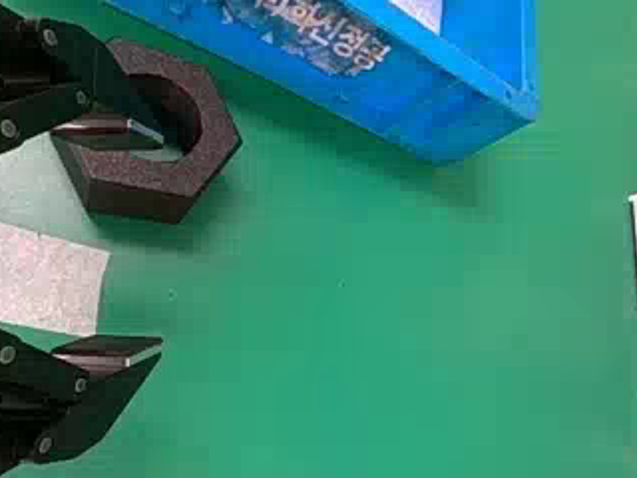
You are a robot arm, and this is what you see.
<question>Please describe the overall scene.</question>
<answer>A green surface fills most of the view, with a blue container bearing Korean lettering at the top. A dark hexagonal object with a round hole lies at the upper left, near a pale patch on the surface. Two black gripper fingers extend into view from the left side.</answer>
<question>Distance, the point at (x=379, y=329) to the nut at (x=162, y=186), in cm? Roughly is fine.</question>
<answer>19</answer>
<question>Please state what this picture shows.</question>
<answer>The picture shows a dark hexagonal nut-shaped object and a blue container on a green surface, with black gripper fingers visible at the left edge.</answer>
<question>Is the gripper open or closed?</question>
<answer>The gripper is open.</answer>
